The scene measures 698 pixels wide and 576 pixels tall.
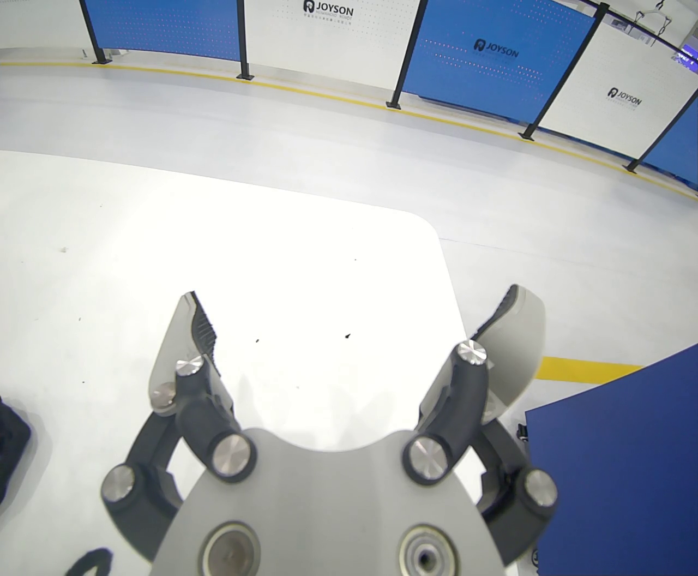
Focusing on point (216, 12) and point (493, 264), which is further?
point (216, 12)

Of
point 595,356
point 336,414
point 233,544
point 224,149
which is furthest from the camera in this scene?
point 224,149

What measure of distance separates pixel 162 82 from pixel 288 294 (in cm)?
292.7

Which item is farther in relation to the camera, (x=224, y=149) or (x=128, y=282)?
(x=224, y=149)

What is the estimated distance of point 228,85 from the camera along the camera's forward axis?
7.426 ft

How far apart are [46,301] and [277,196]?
29.4cm

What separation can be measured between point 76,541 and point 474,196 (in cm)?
203.6

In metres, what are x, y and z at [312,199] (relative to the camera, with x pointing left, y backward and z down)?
(0.040, -0.413, -0.126)

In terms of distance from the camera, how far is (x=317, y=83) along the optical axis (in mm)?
2406

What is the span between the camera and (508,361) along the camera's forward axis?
8.2 cm

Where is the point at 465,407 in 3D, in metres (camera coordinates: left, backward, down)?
(-0.035, -0.069, 0.034)

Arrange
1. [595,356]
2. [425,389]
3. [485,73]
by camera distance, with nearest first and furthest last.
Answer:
[425,389], [595,356], [485,73]

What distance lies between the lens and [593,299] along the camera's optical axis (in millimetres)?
1291

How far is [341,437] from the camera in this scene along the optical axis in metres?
0.220

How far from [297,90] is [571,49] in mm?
2457

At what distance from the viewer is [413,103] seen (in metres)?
2.557

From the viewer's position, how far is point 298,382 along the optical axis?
9.55 inches

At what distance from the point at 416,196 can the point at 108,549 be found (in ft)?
5.676

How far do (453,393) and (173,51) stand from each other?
11.167 ft

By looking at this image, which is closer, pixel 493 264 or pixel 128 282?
pixel 128 282

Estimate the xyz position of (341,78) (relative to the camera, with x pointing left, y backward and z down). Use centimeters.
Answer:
(-3.9, -234.4, -186.6)

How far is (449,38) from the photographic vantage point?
204.9 centimetres

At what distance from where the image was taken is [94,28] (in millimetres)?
2076
